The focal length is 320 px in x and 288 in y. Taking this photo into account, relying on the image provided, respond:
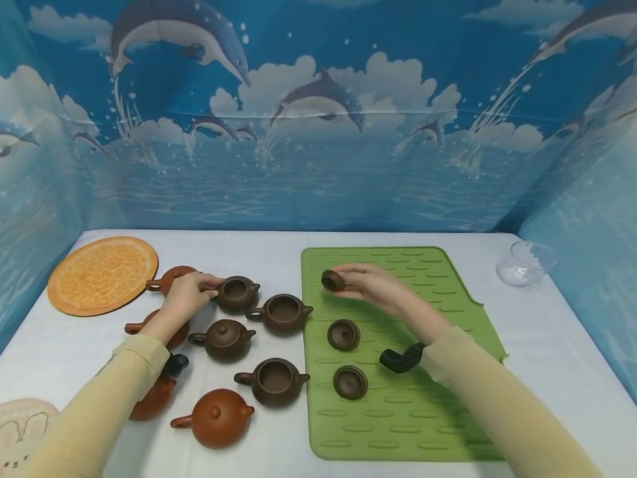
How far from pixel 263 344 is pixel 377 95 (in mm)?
485

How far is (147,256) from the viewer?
0.65 m

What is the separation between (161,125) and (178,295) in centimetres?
31.9

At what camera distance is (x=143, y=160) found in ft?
1.83

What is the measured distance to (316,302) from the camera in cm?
59.6

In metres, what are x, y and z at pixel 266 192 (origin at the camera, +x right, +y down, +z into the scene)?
(-0.108, -0.106, 0.647)

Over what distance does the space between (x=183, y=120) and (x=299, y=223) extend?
35.8cm

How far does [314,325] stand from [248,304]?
123 millimetres

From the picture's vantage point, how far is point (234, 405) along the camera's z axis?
0.42 m

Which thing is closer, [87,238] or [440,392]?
[440,392]

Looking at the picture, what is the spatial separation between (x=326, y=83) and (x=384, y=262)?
1.262 feet

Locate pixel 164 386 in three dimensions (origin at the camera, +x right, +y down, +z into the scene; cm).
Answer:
(-22.3, 23.8, 43.3)

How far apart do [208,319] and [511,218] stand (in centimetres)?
72.4

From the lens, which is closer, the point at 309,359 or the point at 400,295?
the point at 400,295

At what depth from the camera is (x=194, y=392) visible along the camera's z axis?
48.5cm

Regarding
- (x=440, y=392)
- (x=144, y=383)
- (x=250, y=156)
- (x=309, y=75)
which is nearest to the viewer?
(x=144, y=383)

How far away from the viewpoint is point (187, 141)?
1.729ft

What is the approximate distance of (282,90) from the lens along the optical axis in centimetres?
46.3

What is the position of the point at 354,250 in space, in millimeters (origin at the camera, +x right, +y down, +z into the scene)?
(80, 29, 732)

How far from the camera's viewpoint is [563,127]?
55.4 centimetres

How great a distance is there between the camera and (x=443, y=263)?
0.68 meters

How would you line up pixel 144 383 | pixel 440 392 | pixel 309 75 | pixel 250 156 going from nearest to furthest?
1. pixel 144 383
2. pixel 309 75
3. pixel 440 392
4. pixel 250 156
